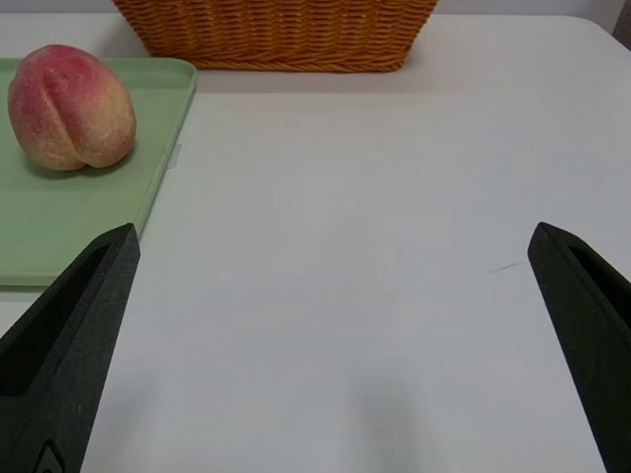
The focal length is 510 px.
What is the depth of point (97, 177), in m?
0.329
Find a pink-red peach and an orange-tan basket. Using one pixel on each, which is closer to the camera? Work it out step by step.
Pink-red peach: at (71, 107), depth ≈ 29.0 cm
Orange-tan basket: at (276, 22), depth ≈ 41.4 cm
Depths: 29.0 < 41.4
Closer to the camera: pink-red peach
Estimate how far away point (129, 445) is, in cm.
19.8
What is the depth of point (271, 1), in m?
0.397
